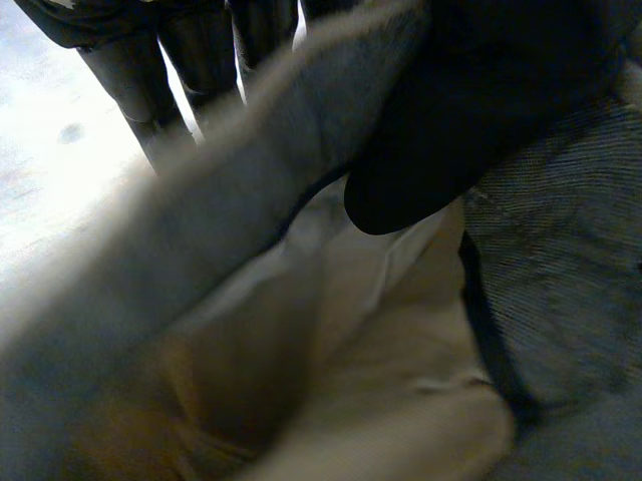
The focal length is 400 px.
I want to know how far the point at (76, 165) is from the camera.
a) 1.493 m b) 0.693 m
b)
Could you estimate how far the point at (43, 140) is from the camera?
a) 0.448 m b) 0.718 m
b)
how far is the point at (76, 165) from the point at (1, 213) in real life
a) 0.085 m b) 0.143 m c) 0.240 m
b)
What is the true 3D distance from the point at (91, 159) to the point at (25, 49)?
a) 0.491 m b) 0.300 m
b)
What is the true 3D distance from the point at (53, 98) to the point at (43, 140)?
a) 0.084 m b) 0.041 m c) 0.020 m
a)
